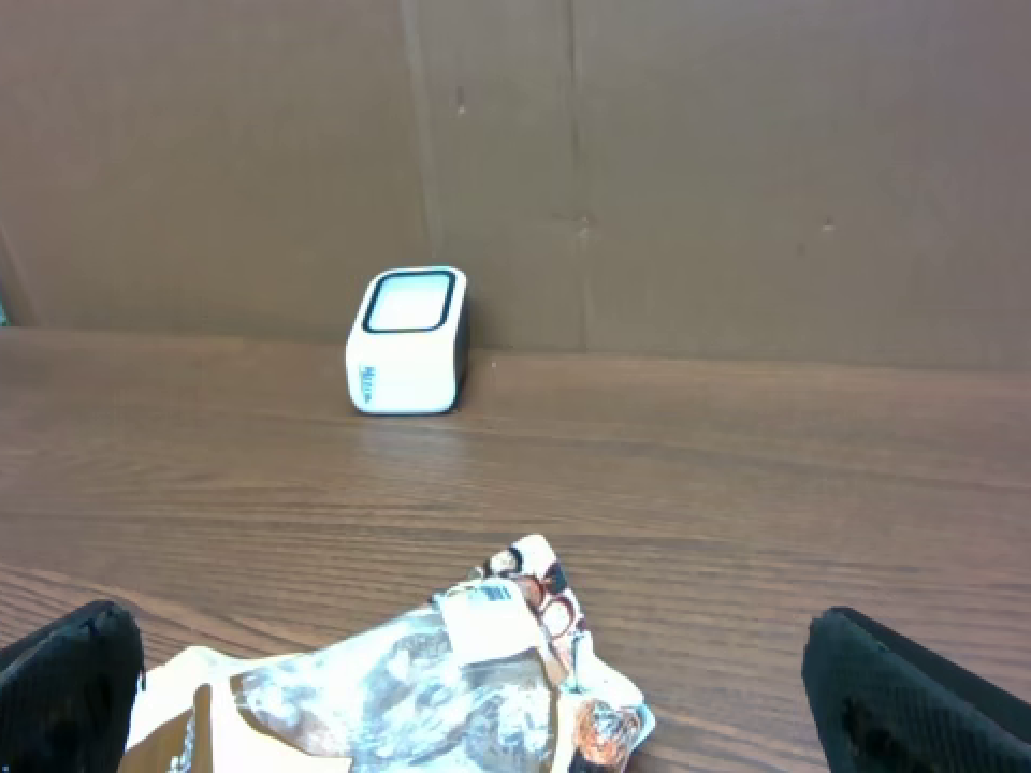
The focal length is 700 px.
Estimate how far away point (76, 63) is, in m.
0.746
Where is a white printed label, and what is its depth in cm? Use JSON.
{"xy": [490, 621], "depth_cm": 30.9}
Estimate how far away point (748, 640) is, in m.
0.322
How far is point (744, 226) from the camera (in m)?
0.553
